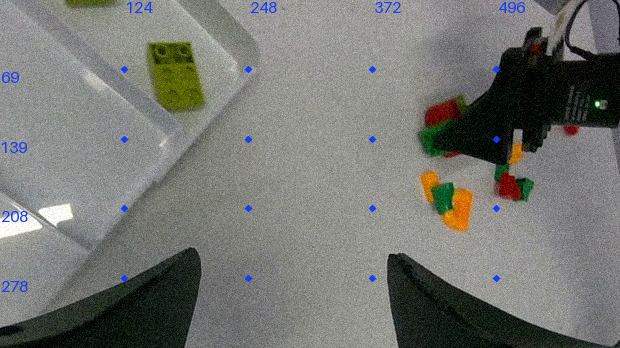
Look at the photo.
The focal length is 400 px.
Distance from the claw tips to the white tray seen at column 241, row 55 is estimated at 23.4 cm.
